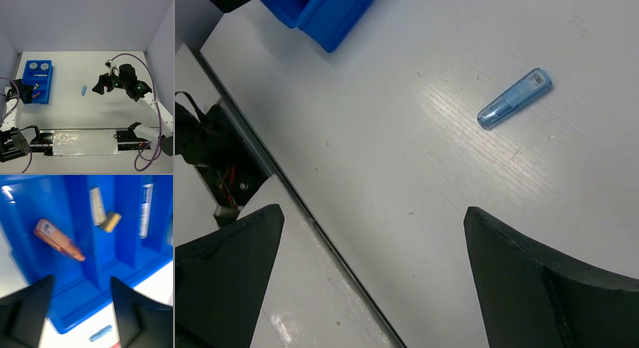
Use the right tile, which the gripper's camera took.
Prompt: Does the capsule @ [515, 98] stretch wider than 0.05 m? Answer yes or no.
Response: No.

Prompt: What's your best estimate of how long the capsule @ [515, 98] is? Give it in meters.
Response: 0.087 m.

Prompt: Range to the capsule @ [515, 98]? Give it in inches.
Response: 14.3 in.

